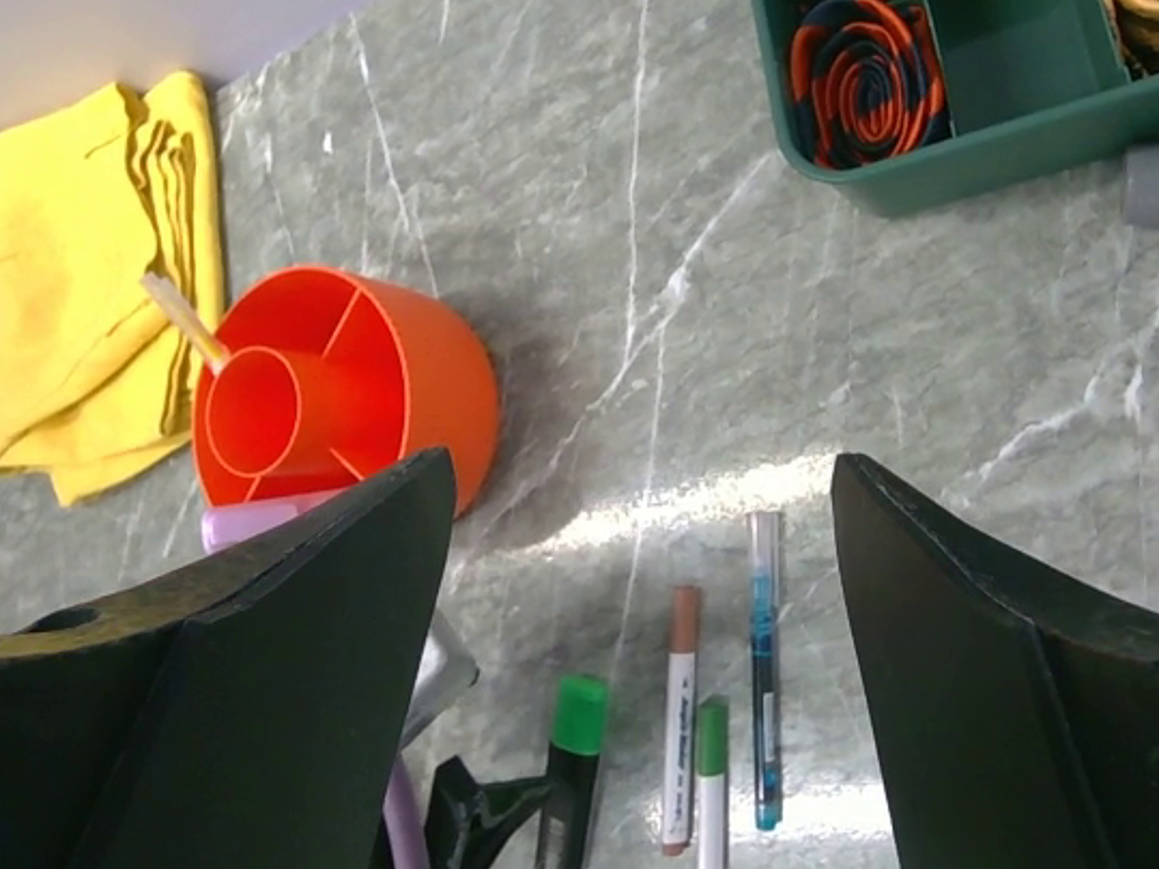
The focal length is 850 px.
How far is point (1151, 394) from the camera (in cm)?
34.0
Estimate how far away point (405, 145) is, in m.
0.543
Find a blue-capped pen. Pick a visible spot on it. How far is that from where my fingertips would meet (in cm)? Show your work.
Where the fingertips would meet: at (636, 470), depth ≈ 14.9 cm
Blue-capped pen: at (764, 525), depth ≈ 39.5 cm
Ahead = object depth - fingertip depth = 39.5 - 14.9 = 24.6 cm
Right of the fingertips ≈ 5.1 cm
Down from the fingertips ≈ 5.6 cm
Total distance = √(ahead² + right² + down²) = √(24.6² + 5.1² + 5.6²) = 25.7 cm
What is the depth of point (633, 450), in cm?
44.0
